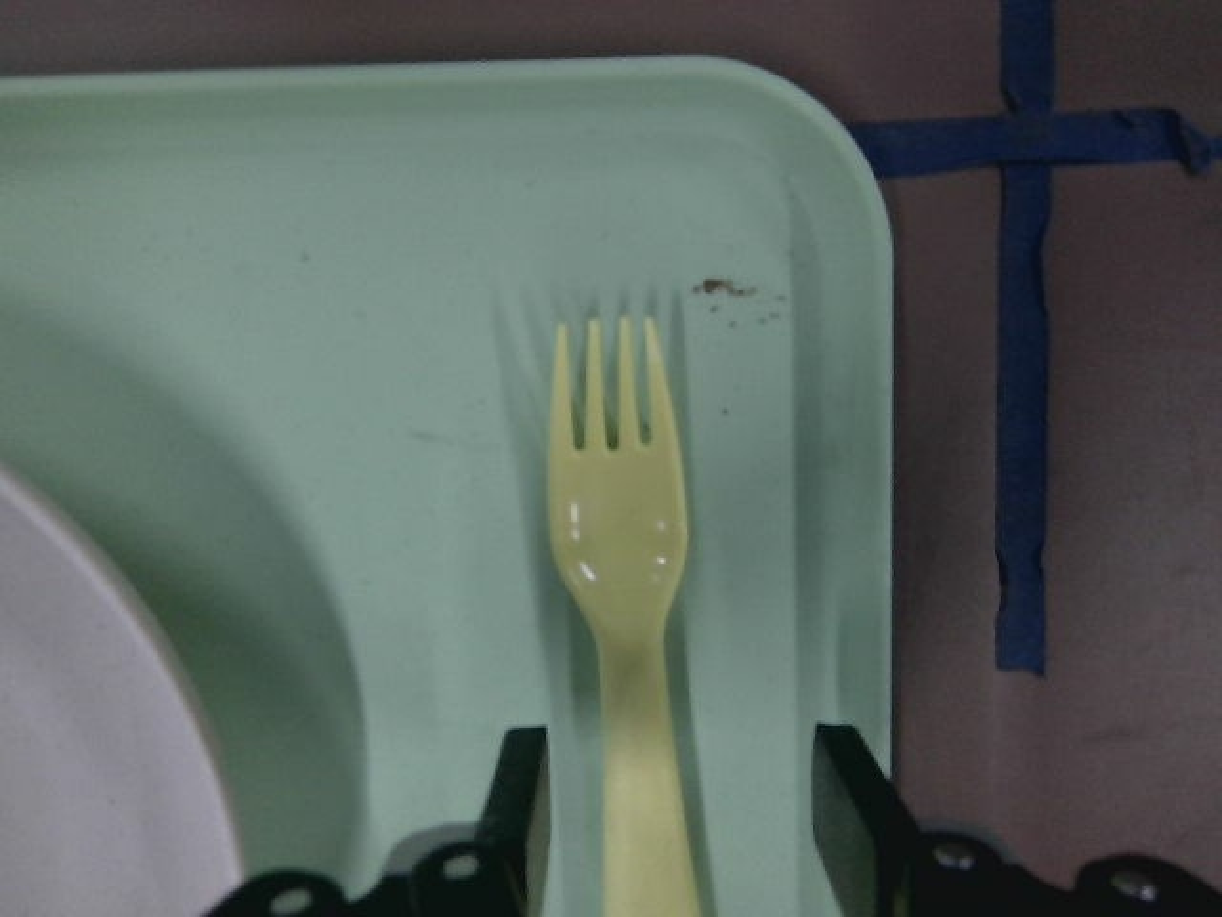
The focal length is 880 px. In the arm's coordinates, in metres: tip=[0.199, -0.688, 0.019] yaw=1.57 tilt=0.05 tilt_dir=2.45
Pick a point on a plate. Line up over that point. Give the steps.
Plate: pixel (291, 285)
Going straight down, the gripper lands at: (676, 759)
Offset right in the image ≈ -0.070 m
Offset up in the image ≈ 0.091 m
Image right, in the arm's axes = (cos(yaw), sin(yaw)) = (cos(1.57), sin(1.57)) = (0.001, 1.000)
Image up, in the arm's axes = (-sin(yaw), cos(yaw)) = (-1.000, 0.001)
Move = offset right × image right + offset up × image up = -0.070 × (0.001, 1.000) + 0.091 × (-1.000, 0.001) = (-0.091, -0.070) m
New position = tip + move = (0.199, -0.688) + (-0.091, -0.070) = (0.108, -0.758) m
Length of the move = √((-0.091)² + (-0.070)²) = 0.115 m
Lined up to begin with (within 0.02 m)? 0.115 ≥ 0.02, so no
